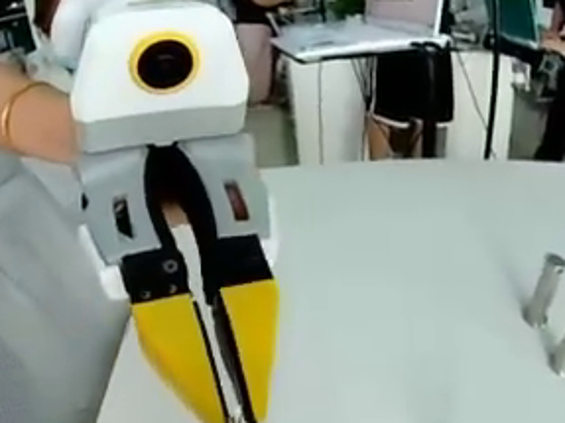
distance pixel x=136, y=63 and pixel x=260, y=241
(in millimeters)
approx. 83 millimeters

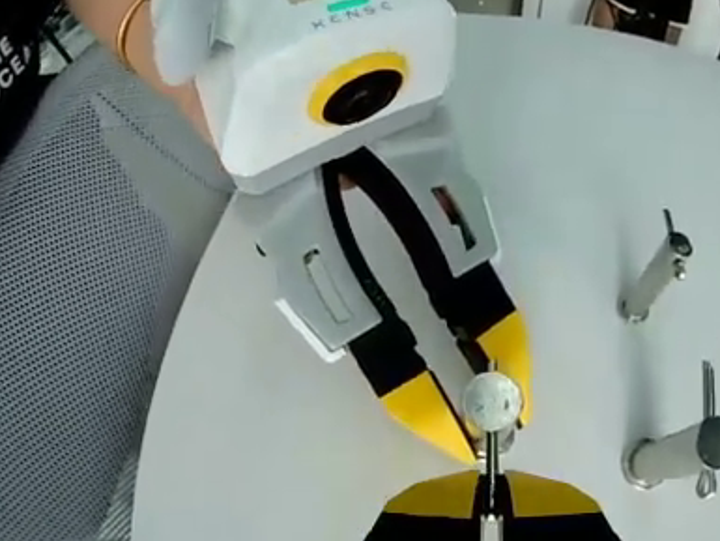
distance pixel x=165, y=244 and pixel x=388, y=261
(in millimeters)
approx. 178 millimeters

